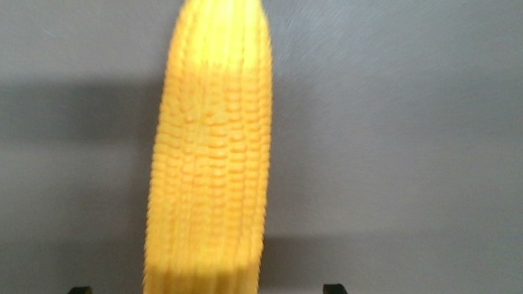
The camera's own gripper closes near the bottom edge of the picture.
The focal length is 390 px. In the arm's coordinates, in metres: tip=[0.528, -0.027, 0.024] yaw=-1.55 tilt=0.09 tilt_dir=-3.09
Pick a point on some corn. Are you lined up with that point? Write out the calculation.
Corn: at (207, 203)
Where the gripper would land: (209, 291)
Error right in the image: about 0.001 m
Error up in the image: about 0.041 m
Image right, in the arm's axes = (cos(yaw), sin(yaw)) = (cos(-1.55), sin(-1.55)) = (0.021, -1.000)
Image up, in the arm's axes = (-sin(yaw), cos(yaw)) = (1.000, 0.021)
Move = error right * image right + error up * image up = 0.001 * (0.021, -1.000) + 0.041 * (1.000, 0.021) = (0.041, 0.000) m
Goal = tip + move = (0.528, -0.027) + (0.041, 0.000) = (0.569, -0.027) m
Length of the move = sqrt(0.041^2 + 0.000^2) = 0.041 m
Lined up (within 0.02 m)? 0.041 >= 0.02, so no
